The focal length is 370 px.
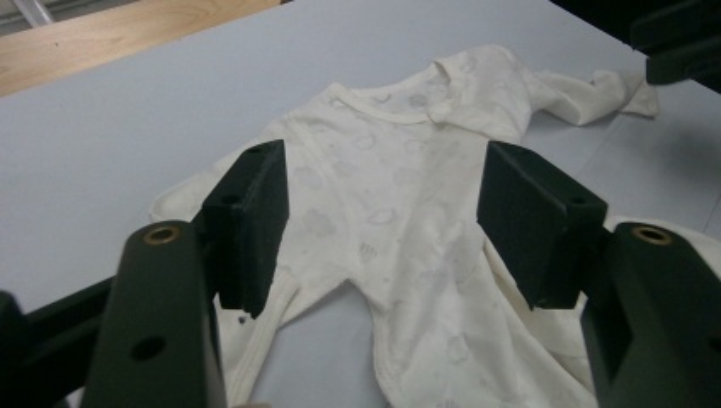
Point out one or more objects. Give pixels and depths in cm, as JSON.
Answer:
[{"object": "garment", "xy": [383, 211], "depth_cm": 23.9}]

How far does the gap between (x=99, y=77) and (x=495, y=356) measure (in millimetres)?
321

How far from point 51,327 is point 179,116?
220mm

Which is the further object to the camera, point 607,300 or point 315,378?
point 315,378

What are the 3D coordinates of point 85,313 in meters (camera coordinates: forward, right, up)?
(0.069, -0.052, -0.021)

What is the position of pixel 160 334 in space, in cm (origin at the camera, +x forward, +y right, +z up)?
(5.3, -2.9, -1.9)

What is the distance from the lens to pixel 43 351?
0.061 m

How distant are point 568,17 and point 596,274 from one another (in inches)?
18.13

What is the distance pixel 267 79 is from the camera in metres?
0.291

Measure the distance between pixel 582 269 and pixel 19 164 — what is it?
287mm

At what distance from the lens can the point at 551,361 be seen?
7.90 inches

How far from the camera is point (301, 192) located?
23.6 cm

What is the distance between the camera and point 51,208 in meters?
0.204

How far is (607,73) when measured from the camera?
14.06 inches

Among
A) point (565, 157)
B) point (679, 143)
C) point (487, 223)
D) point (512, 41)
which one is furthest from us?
point (512, 41)

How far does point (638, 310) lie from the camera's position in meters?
0.062

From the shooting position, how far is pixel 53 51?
11.75 inches

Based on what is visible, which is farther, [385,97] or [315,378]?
[385,97]
